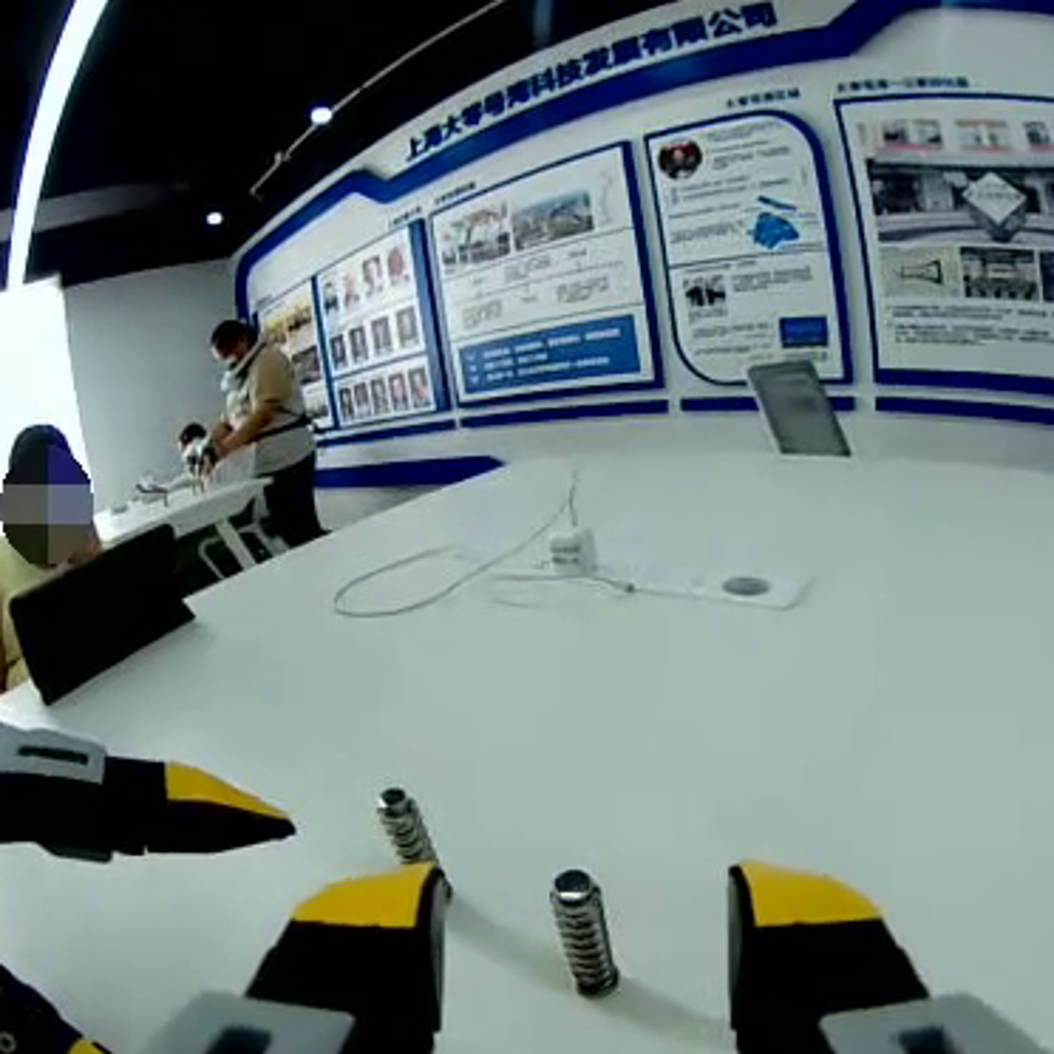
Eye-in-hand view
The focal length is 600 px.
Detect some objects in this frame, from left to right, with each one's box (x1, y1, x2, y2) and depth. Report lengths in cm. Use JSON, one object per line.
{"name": "silver coil spring", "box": [377, 788, 439, 864], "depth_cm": 20.2}
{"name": "white power adapter", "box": [547, 527, 598, 575], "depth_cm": 54.6}
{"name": "silver coil spring", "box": [550, 870, 620, 997], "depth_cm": 15.5}
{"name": "white power strip", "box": [604, 567, 808, 609], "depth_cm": 48.9}

